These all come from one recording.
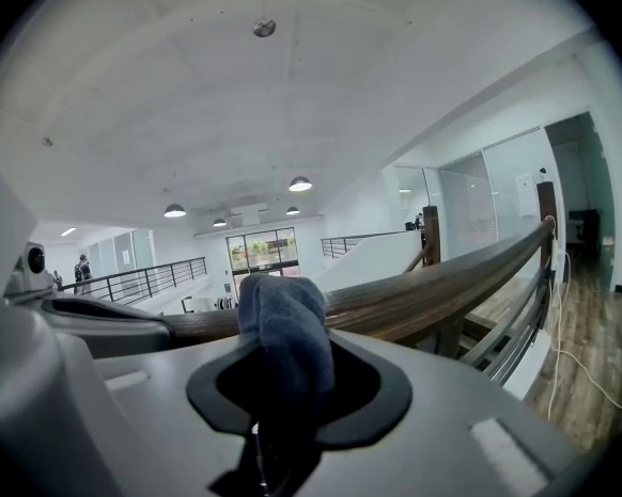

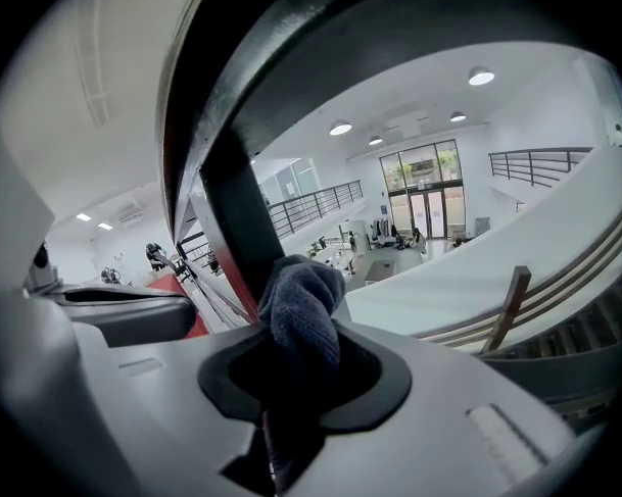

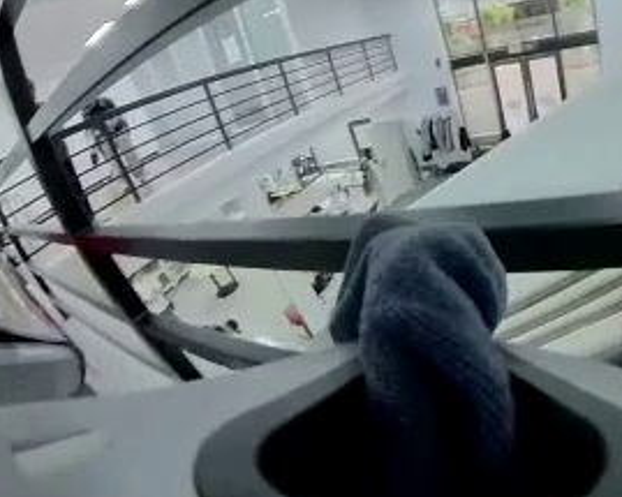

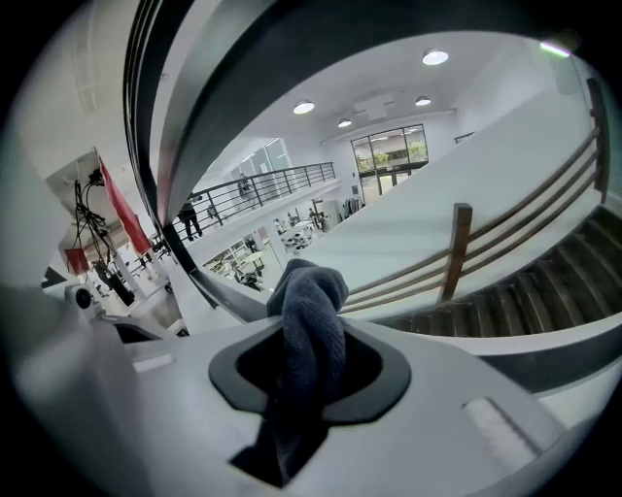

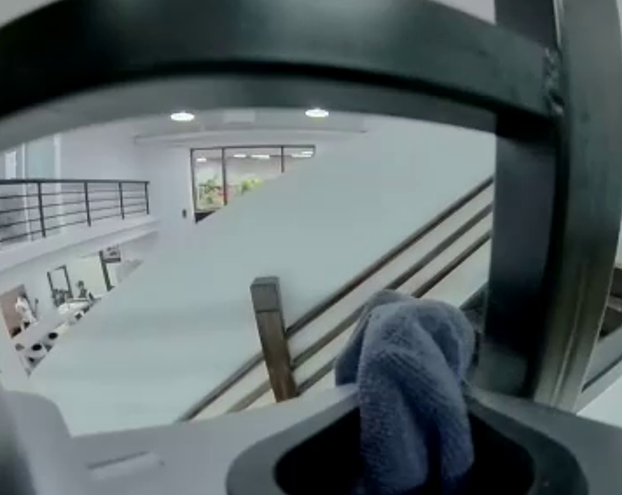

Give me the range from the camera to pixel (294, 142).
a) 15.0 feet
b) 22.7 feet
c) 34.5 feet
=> b
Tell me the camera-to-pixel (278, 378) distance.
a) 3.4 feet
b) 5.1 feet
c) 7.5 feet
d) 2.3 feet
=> b
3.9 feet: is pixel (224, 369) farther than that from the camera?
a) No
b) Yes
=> b
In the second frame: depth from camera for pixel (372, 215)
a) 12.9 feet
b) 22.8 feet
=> b
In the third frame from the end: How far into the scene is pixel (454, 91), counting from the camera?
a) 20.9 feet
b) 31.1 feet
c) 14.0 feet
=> a
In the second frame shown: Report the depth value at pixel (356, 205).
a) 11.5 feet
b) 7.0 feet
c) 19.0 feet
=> c
